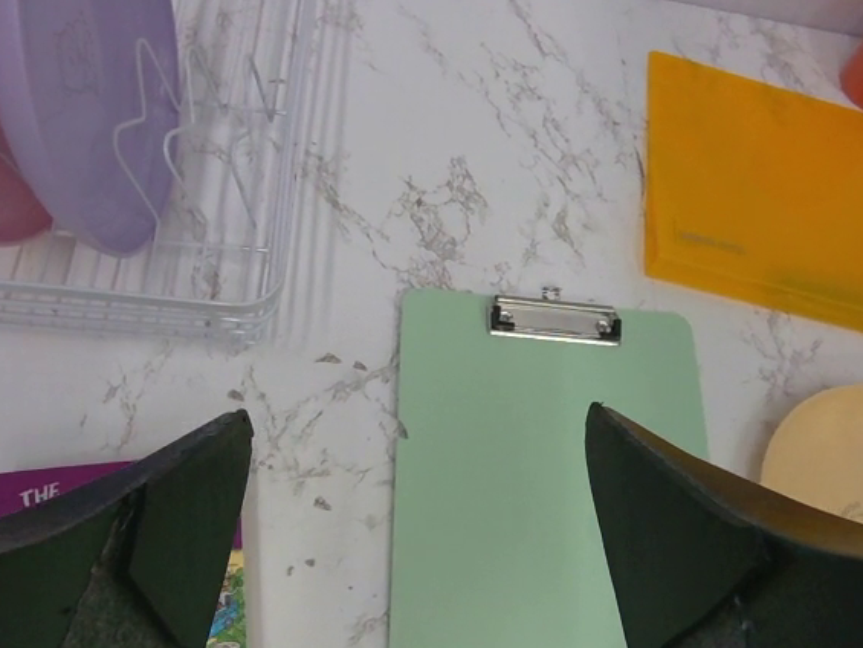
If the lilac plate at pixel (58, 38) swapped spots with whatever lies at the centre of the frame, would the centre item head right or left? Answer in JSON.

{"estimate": "left"}

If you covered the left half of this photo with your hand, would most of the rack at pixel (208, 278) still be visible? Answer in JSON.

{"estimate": "no"}

